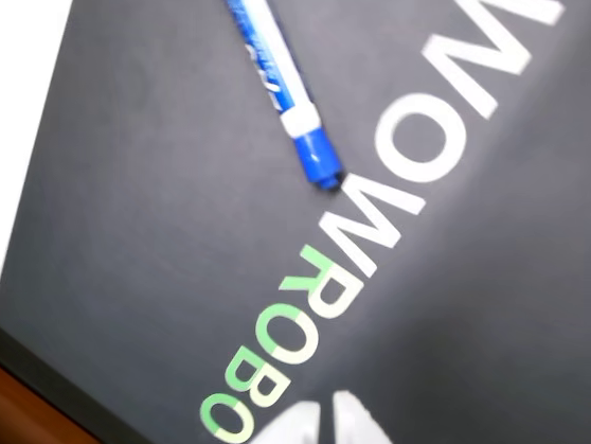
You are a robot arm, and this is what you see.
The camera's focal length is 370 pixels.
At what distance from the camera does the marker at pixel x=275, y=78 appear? Approx. 17.1 cm.
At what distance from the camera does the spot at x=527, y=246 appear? Approx. 17.1 cm.
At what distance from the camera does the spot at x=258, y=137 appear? Approx. 19.6 cm.
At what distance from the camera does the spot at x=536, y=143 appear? Approx. 16.1 cm.
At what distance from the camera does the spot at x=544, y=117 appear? Approx. 15.7 cm.
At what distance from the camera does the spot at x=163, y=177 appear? Approx. 21.8 cm.
